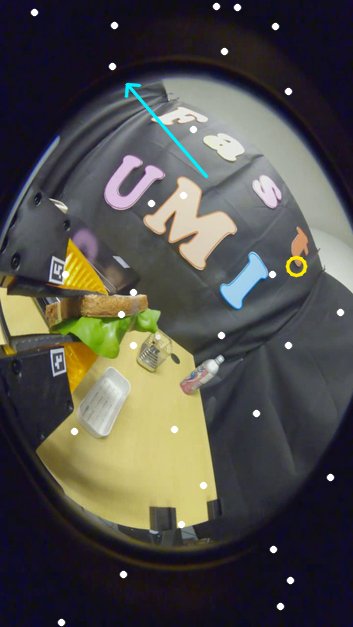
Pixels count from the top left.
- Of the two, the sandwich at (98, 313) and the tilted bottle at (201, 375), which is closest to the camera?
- The sandwich
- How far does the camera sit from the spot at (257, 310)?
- ~29.6 in
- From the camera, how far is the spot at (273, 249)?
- ~24.8 in
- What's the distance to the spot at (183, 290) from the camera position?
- ~28.8 in
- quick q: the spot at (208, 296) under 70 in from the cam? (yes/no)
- Yes
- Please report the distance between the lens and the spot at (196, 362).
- ~34.6 in
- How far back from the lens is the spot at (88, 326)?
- ~3.5 in
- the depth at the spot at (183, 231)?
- ~24.3 in
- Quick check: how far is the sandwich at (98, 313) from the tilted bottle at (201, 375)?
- ~18.6 in
